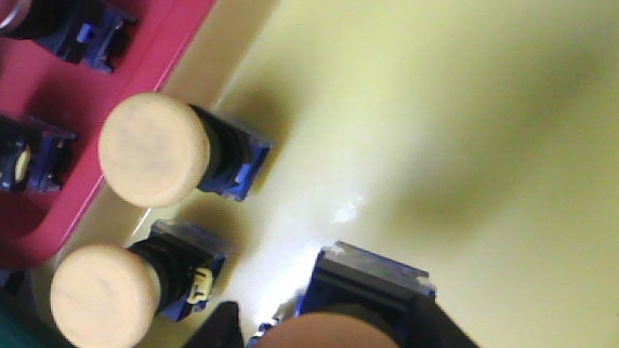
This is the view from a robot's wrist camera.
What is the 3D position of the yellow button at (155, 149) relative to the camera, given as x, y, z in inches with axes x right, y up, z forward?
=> (-2.2, 0.6, 7.0)
